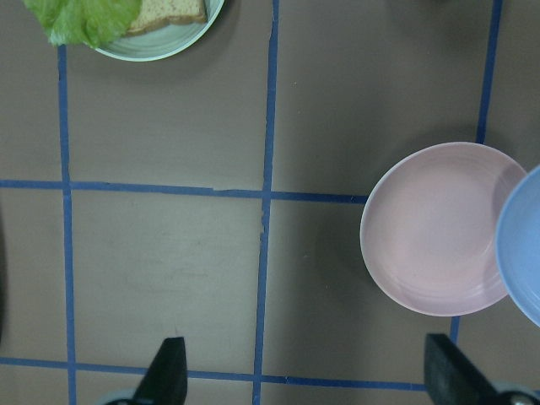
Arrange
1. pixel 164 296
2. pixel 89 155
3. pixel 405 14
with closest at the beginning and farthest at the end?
pixel 405 14, pixel 89 155, pixel 164 296

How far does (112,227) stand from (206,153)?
150 millimetres

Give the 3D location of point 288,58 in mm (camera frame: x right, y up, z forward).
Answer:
(13, 160, 443)

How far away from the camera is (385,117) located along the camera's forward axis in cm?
45.3

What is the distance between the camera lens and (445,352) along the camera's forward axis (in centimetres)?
12.4

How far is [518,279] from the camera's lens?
0.447 metres

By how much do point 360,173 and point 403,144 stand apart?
59mm

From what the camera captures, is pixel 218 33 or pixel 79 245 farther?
pixel 79 245

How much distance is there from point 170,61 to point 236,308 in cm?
31.0

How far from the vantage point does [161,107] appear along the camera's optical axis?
45.8 centimetres

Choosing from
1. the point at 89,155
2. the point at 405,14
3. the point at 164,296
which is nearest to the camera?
the point at 405,14

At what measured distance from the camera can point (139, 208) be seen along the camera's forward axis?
482 millimetres

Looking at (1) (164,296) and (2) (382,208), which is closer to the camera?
(2) (382,208)

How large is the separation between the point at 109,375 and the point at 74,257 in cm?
16.9

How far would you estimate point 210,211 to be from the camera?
0.481 m

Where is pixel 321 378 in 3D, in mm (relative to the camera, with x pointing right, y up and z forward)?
(58, -235, 522)

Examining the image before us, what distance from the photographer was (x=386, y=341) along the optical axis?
0.510 meters

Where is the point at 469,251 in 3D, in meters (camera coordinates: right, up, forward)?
(0.230, -0.059, 0.471)

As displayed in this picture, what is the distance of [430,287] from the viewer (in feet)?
1.576

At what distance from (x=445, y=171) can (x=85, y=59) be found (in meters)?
0.431

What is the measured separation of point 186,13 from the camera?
0.426 metres

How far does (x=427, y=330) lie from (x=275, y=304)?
0.648 ft
